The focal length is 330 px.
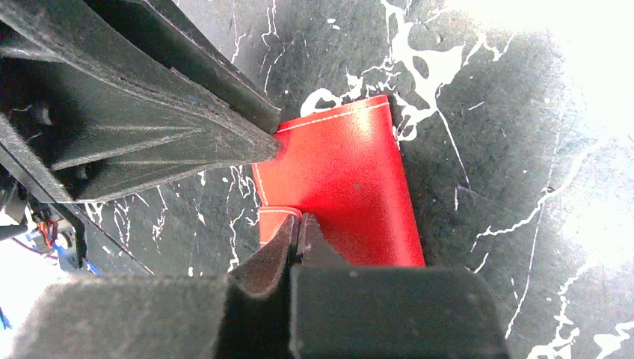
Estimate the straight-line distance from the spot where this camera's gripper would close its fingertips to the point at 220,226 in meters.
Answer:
0.089

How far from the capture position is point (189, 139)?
12.3 cm

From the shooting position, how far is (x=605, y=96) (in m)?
0.100

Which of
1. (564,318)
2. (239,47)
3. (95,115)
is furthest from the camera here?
(239,47)

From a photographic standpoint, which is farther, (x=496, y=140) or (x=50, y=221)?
(x=50, y=221)

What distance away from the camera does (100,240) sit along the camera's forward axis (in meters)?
0.329

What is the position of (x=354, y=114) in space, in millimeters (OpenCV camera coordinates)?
(15, -28, 131)

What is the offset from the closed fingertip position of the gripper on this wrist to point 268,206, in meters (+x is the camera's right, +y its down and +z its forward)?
(-0.018, -0.006, 0.017)

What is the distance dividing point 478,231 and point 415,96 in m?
0.061

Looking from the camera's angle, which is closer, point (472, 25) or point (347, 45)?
point (472, 25)

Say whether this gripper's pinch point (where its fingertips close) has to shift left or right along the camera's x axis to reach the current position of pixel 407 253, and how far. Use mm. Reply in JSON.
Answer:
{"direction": "right", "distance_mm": 45}

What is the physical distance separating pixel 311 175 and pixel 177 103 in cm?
6.6

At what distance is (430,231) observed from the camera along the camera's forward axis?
144 millimetres

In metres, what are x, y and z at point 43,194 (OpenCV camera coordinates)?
(-0.092, 0.004, 0.108)

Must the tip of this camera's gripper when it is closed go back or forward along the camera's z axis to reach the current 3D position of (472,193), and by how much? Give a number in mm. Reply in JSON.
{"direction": "back", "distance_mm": 20}

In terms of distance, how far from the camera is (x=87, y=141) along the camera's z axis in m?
0.104

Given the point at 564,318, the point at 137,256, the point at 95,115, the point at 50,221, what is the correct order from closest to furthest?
the point at 95,115 → the point at 564,318 → the point at 137,256 → the point at 50,221

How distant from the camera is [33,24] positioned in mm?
65

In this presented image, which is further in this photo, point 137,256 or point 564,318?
point 137,256

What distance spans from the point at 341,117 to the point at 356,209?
0.039 m

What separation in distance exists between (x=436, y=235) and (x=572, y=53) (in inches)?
3.20

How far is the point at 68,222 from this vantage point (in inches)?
13.31

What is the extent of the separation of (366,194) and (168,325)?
0.111 meters

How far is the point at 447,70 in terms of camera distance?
0.120 m

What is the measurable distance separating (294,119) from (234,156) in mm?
39

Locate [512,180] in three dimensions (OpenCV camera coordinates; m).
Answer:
(0.073, -0.001, 0.121)

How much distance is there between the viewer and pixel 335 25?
13.6 centimetres
